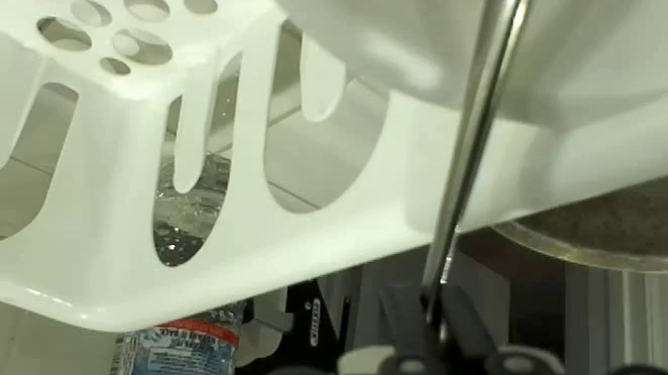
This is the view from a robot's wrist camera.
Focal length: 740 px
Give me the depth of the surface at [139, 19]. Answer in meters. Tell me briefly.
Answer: The camera is 0.309 meters from the surface at [139, 19].
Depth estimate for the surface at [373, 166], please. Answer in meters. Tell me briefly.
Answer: The surface at [373, 166] sits about 0.207 meters away.
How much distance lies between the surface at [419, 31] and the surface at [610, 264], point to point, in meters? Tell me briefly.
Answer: Around 0.220 meters, point to point.
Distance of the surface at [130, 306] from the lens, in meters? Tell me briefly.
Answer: The camera is 0.302 meters from the surface at [130, 306].
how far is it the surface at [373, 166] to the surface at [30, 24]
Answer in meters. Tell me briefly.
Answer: About 0.189 meters, straight-line.
